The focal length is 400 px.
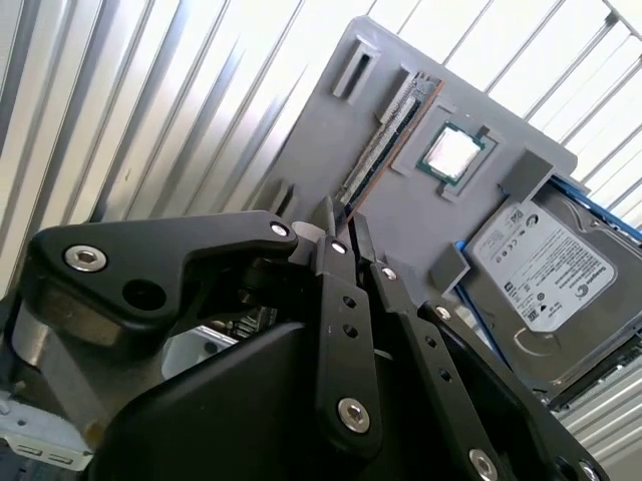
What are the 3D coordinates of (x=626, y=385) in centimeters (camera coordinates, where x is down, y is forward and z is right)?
(16.7, 45.1, 35.2)

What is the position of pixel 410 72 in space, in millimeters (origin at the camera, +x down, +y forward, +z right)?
(-113, 267, 62)

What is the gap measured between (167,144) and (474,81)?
8.97 inches

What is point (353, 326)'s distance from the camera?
84 millimetres

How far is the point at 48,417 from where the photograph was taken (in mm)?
204

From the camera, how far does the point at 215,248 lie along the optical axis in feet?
0.29

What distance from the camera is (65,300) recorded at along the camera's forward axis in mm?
61

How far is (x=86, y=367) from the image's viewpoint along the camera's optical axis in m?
0.06

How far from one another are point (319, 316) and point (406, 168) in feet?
0.75

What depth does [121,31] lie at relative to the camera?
25.8cm

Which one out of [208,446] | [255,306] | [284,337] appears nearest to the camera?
[208,446]

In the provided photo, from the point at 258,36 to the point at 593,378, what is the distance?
0.935 feet

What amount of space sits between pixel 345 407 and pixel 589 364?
0.678 ft

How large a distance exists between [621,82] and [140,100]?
0.34 m

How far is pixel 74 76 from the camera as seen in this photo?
0.27 metres

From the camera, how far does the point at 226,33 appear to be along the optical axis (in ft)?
0.85

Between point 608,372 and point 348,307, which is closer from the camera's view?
point 348,307

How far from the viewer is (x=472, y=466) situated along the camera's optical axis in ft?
0.20

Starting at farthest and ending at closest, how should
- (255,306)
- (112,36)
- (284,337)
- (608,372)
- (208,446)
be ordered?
(112,36) > (608,372) > (255,306) > (284,337) > (208,446)

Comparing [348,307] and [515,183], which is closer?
[348,307]

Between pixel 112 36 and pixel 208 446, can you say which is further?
pixel 112 36

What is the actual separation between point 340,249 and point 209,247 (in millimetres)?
49

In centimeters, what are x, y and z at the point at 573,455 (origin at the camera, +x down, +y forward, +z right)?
(4.4, 8.0, 5.2)
